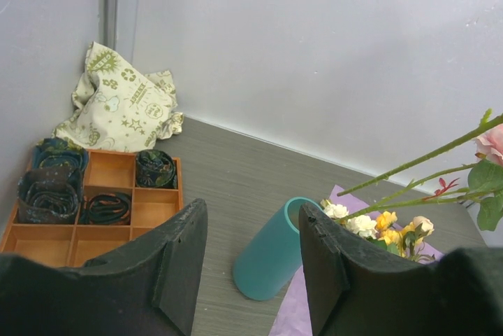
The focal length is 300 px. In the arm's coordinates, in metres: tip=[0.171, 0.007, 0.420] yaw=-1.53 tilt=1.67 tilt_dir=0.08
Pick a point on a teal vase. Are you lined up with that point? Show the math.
Teal vase: at (268, 262)
Spot straight below the gripper: below the image
Offset right in the image ≈ 0.127 m
Offset up in the image ≈ 0.140 m
Image right, in the arm's axes = (cos(yaw), sin(yaw)) = (cos(-1.53), sin(-1.53)) = (0.041, -0.999)
Image up, in the arm's axes = (-sin(yaw), cos(yaw)) = (0.999, 0.041)
Move = offset right × image right + offset up × image up = 0.127 × (0.041, -0.999) + 0.140 × (0.999, 0.041) = (0.145, -0.121) m
Target = tip + move = (0.171, 0.007) + (0.145, -0.121) = (0.316, -0.114) m
Distance to move = √(0.145² + (-0.121)²) = 0.189 m
Lined up (within 0.02 m)? 0.189 ≥ 0.02, so no
